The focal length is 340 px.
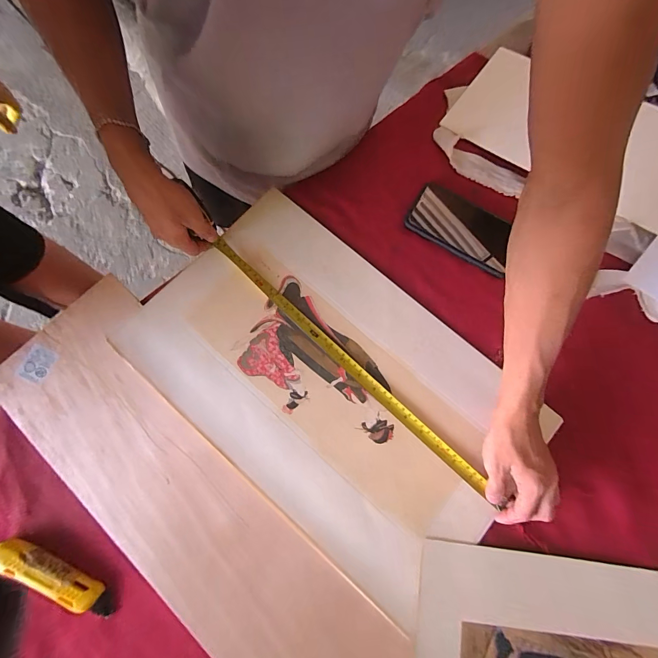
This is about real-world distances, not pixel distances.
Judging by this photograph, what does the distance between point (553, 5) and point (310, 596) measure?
1.719ft

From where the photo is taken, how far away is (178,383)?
1.365 feet

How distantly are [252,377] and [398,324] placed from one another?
20.4cm

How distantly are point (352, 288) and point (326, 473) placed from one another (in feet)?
0.786

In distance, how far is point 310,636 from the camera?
0.369 metres

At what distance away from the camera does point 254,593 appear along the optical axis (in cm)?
37.8

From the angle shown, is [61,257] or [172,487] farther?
[61,257]

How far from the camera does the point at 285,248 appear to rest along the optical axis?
1.547 feet

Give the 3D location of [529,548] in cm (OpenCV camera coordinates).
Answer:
(23.5, 25.8, 39.3)

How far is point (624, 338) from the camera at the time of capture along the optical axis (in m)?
0.466

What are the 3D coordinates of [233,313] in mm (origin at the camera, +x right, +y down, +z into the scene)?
(-126, -20, 441)

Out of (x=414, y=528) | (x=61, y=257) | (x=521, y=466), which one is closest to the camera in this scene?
(x=521, y=466)

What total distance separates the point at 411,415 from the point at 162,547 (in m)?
0.326

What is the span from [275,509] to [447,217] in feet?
1.486

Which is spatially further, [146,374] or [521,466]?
[146,374]

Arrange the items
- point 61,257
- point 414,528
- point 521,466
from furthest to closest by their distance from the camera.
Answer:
point 61,257 → point 414,528 → point 521,466

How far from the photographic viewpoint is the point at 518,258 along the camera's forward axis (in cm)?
31.6

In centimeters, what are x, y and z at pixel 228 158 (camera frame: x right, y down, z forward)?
(-14.4, -24.5, 48.1)

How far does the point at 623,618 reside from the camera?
1.214ft

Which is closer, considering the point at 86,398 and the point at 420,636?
the point at 420,636

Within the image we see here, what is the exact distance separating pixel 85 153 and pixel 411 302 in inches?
65.96

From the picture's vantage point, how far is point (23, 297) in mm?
573

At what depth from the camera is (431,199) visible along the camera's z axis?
49.7 centimetres
